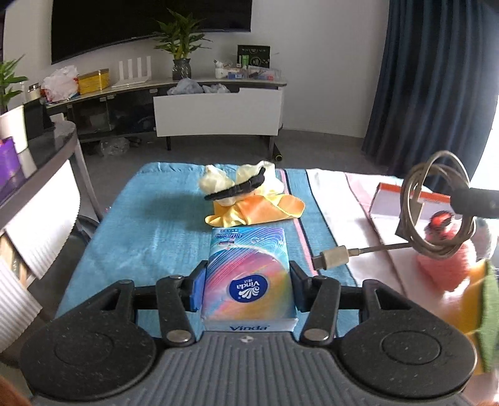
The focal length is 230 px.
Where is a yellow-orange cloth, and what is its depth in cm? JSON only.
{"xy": [255, 209], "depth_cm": 26.3}
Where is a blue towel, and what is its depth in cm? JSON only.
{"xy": [153, 234], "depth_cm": 25.2}
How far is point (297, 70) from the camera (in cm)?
127.6
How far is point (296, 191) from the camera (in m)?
0.339
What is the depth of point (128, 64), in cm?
109.3
